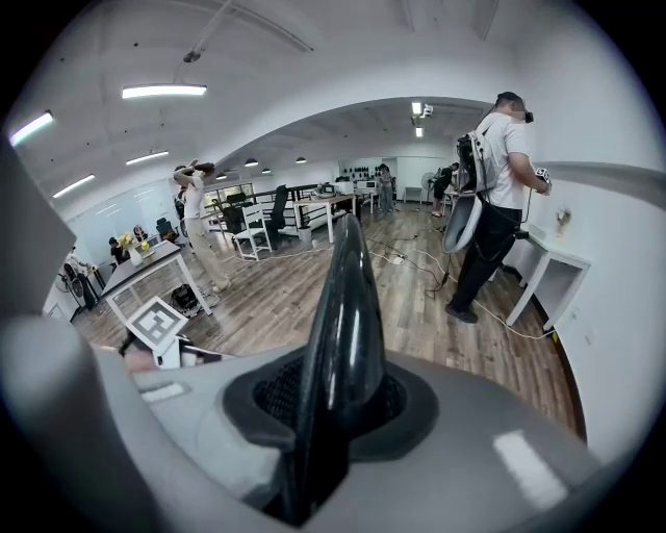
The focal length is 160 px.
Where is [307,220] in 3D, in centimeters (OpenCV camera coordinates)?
(-64.6, -110.6, 366.2)

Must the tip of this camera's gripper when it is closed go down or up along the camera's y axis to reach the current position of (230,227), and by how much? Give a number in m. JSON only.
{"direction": "up", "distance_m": 0.819}

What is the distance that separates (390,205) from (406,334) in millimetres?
4943

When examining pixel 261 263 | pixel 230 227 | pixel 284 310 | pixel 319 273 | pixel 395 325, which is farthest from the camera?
pixel 230 227

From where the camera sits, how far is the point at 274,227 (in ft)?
9.551

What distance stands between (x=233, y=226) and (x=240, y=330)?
2.222 m

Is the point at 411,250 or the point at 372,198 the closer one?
the point at 411,250

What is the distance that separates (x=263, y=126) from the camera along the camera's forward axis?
2371 mm

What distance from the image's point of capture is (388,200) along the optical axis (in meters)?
4.976

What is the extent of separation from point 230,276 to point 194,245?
768 mm

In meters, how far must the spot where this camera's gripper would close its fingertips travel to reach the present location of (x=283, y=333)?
1.270

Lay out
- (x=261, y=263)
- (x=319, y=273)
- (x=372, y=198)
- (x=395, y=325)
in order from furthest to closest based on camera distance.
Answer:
(x=372, y=198), (x=261, y=263), (x=319, y=273), (x=395, y=325)

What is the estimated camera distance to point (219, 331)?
3.943 feet

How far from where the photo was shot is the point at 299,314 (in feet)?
4.516

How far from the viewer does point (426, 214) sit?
4564mm

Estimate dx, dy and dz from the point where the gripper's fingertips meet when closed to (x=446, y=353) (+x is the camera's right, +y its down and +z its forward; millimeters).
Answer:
(814, 574, 787)

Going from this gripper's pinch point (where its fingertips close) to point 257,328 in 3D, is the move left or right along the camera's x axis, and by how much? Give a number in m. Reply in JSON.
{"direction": "left", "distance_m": 0.670}

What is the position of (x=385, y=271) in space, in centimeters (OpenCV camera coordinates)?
(63.9, 6.5, 189.6)

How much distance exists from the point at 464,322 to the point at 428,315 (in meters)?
0.342

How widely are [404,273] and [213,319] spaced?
7.238 feet

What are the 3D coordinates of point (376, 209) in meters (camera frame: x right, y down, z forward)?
(1.508, -2.025, 5.353)

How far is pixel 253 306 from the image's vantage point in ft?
4.911

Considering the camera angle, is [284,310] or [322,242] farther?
[322,242]

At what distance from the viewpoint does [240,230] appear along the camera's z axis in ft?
9.113

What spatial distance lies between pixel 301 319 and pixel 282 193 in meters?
2.539

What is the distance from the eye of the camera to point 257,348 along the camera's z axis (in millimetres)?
1070

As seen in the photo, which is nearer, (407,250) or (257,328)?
(257,328)
